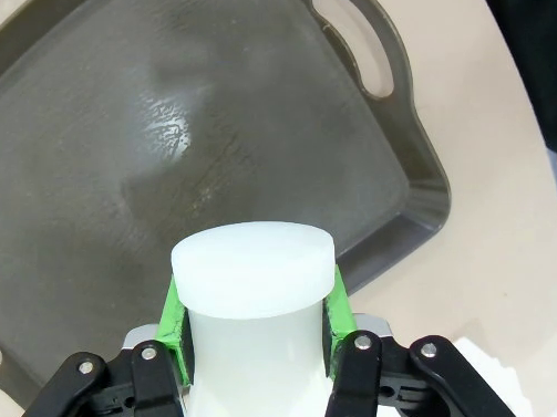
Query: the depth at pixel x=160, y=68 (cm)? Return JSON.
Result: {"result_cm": 23.6}
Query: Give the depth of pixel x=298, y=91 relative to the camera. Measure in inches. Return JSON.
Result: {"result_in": 10.1}
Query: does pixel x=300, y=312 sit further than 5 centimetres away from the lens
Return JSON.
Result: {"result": true}
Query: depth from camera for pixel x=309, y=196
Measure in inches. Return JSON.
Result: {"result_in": 10.9}
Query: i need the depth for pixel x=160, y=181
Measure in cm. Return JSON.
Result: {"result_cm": 25.7}
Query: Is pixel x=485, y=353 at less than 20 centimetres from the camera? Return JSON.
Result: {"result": false}
